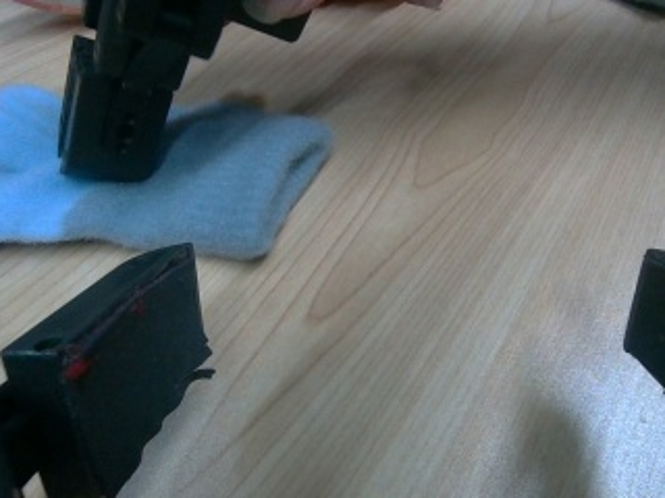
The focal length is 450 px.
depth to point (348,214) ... 14.7 cm
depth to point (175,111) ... 18.1 cm
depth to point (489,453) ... 10.1 cm
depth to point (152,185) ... 15.1 cm
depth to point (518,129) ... 16.5 cm
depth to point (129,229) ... 14.3 cm
